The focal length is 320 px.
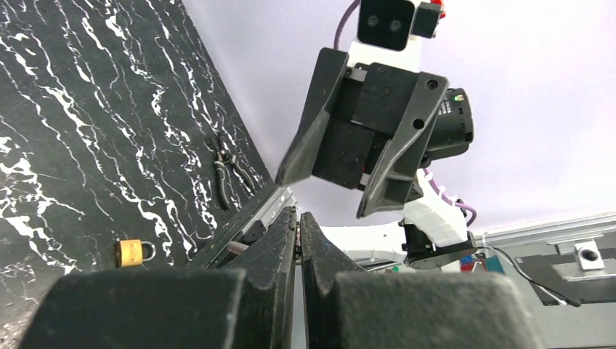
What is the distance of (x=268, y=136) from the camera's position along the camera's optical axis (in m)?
0.85

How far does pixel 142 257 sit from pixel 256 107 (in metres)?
0.49

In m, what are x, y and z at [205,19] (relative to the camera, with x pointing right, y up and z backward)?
(-0.239, 0.388, -0.769)

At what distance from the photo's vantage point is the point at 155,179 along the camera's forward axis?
0.53 metres

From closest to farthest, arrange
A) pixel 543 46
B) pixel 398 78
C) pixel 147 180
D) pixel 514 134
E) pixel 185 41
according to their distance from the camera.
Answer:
pixel 398 78 < pixel 147 180 < pixel 543 46 < pixel 514 134 < pixel 185 41

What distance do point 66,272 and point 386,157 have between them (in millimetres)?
409

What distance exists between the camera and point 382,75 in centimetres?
24.0

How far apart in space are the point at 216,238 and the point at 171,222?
108 mm

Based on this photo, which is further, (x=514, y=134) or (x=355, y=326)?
(x=514, y=134)

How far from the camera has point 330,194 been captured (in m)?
0.89

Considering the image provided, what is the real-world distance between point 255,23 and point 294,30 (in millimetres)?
99

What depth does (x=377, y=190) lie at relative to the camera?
0.19m

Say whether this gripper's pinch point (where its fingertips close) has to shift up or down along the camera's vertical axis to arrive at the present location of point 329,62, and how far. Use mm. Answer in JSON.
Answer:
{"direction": "up", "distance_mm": 106}

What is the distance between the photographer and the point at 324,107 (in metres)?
0.22

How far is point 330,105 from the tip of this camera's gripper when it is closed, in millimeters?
112

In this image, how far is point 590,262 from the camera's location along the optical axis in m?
0.66

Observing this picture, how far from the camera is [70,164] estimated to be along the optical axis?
1.369 feet

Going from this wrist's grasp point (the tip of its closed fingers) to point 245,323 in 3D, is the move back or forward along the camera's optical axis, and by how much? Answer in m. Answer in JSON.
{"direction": "back", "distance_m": 0.111}

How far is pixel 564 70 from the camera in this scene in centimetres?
58.2

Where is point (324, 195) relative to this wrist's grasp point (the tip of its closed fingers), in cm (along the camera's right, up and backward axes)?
(6.5, -3.4, -74.5)

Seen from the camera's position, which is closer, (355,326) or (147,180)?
(355,326)

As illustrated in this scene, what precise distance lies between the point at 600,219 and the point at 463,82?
41.4 cm

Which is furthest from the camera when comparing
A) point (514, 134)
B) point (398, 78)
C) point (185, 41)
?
point (185, 41)

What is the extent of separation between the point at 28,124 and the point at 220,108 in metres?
0.40

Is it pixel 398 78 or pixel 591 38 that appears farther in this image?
pixel 591 38

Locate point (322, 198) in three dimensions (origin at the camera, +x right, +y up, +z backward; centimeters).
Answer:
(5.7, -5.9, -90.0)

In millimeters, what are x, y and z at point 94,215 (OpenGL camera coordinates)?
(-285, -52, -428)
